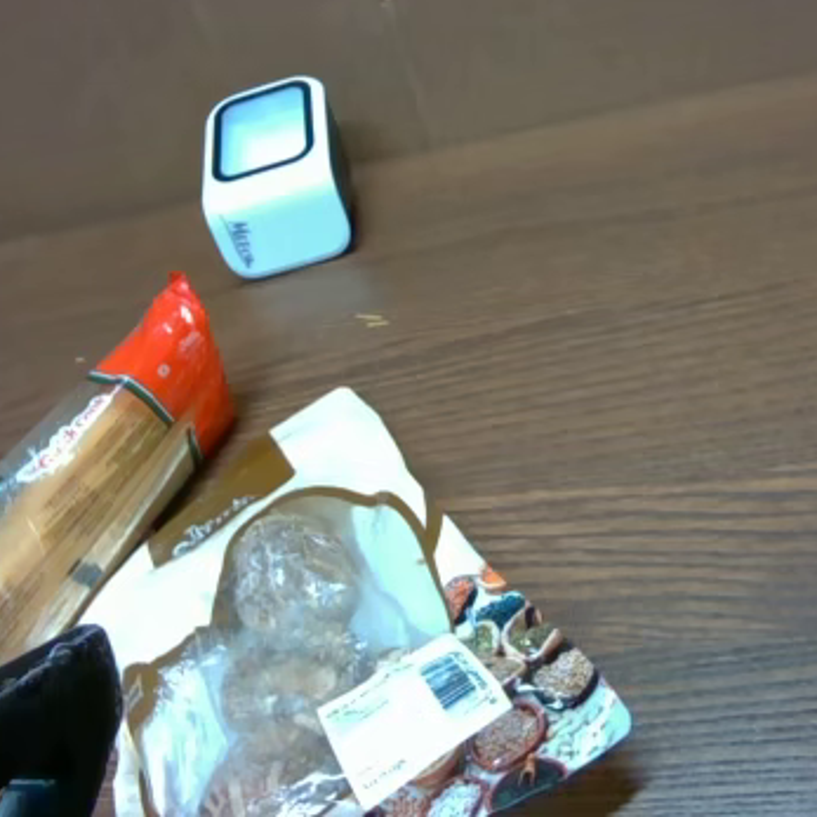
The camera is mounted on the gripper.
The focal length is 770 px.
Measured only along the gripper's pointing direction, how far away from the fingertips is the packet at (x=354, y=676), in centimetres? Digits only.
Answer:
10.8
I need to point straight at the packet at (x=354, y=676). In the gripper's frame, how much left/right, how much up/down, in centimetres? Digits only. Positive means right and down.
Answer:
(-4.2, 11.0)
